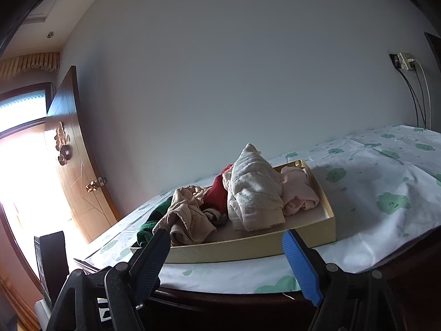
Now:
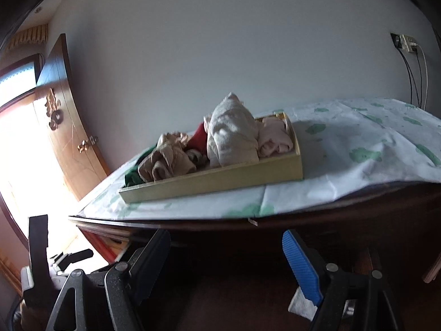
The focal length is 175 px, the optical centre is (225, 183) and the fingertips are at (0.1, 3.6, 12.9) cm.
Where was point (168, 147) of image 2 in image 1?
[185, 207]
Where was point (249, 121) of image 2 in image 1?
[272, 176]
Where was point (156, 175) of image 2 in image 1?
[173, 239]
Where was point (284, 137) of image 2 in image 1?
[310, 192]
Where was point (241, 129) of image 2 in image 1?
[265, 188]
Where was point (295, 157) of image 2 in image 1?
[328, 221]
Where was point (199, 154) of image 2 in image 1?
[218, 214]
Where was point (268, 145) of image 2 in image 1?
[293, 202]
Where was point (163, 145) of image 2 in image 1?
[180, 204]
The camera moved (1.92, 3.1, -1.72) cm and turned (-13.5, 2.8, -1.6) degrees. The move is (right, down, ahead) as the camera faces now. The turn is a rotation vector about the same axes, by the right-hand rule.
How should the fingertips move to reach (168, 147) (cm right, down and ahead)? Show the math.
Match in image 1: (185, 207)
Lens distortion: too large to triangulate
Depth ≈ 26.6 cm
Right of the camera ≈ -9.2 cm
Down from the camera ≈ -5.9 cm
Offset = (right, down, depth) − fingertips = (-9.2, -5.9, 26.6) − (0.1, 3.6, 12.9) = (-9.3, -9.5, 13.7) cm
Is that point where the fingertips would close? no
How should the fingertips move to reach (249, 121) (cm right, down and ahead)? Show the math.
Match in image 1: (272, 176)
Lens distortion: small
Corrected for the turn = (272, 176) rotated by (13.5, -2.8, 1.6) degrees = (265, 135)
Shift in x = 265 − 249 = 16 px
Pixels from centre = 265 − 225 = 40 px
Depth = (focal length × move right − pixels from centre × move ahead) / shift = (175 × 1.92 − 40 × (-1.72)) / 16 = (336 − (-68.8)) / 16 = 404.8 / 16 = 25.3 cm
Right of the camera ≈ 3.6 cm
Down from the camera ≈ -9.6 cm
Offset = (right, down, depth) − fingertips = (3.6, -9.6, 25.3) − (0.1, 3.6, 12.9) = (3.5, -13.2, 12.4) cm
Is that point where the fingertips would close? no
